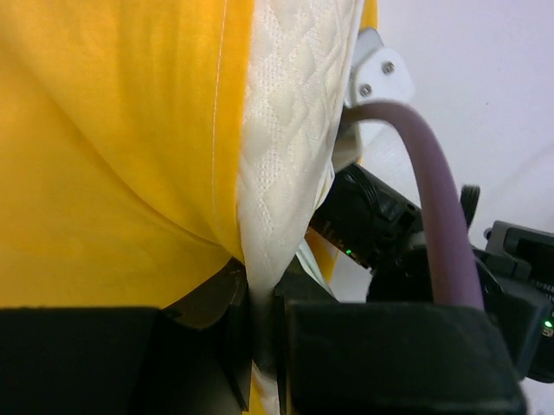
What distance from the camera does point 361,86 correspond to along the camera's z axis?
0.501ft

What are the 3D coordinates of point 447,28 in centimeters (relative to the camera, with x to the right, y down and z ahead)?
(17.1, -18.7, 34.1)

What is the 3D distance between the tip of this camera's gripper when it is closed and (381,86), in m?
0.093

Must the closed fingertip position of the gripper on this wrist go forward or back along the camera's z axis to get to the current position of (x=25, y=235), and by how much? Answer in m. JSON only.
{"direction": "forward", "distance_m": 0.032}

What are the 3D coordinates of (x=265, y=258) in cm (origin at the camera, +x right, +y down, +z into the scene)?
(-0.4, 1.4, 10.0)

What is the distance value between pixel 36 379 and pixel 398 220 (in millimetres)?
204

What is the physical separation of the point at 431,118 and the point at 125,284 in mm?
334

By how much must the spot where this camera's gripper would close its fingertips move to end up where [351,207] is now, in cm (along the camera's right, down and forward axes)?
(5.1, -1.9, 6.5)

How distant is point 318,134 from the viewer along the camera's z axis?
0.108 m

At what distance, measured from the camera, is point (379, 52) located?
0.155m

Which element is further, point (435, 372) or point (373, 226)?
point (373, 226)

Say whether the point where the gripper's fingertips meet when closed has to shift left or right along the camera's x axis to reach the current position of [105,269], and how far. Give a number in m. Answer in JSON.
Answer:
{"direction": "left", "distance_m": 0.089}

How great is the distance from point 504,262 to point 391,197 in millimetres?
71

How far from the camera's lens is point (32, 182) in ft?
0.570

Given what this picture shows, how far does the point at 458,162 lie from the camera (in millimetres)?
384

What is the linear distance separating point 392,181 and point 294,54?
0.285 meters

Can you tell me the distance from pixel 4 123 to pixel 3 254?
71 mm

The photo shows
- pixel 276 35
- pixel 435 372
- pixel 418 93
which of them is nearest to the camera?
pixel 435 372

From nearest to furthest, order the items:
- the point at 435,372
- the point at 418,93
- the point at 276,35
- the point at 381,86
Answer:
the point at 435,372 → the point at 276,35 → the point at 381,86 → the point at 418,93

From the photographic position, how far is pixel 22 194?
175 mm

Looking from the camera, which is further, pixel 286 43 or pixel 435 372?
pixel 286 43

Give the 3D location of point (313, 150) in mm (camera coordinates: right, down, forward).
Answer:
(11, -19, 108)

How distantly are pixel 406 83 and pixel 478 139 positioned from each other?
0.276 meters

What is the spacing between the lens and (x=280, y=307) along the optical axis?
8.1cm

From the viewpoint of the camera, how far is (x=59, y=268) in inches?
7.31

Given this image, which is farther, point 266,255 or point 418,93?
point 418,93

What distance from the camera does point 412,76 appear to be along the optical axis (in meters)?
0.342
